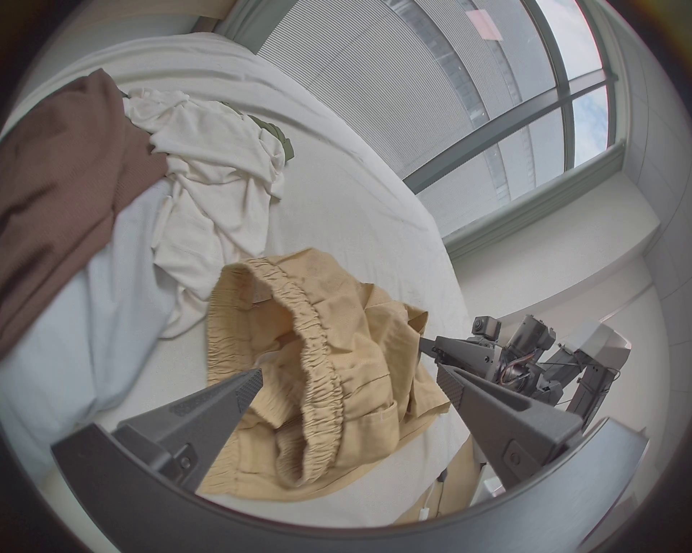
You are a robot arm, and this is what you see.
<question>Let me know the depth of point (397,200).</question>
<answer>Somewhere near 75.2 cm.</answer>
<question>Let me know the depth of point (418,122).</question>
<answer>Somewhere near 96.7 cm.</answer>
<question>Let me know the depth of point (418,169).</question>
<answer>Somewhere near 129.9 cm.</answer>
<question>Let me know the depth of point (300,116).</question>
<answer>Somewhere near 42.9 cm.</answer>
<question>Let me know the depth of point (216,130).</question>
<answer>Somewhere near 15.1 cm.</answer>
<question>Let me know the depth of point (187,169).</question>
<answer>Somewhere near 13.0 cm.</answer>
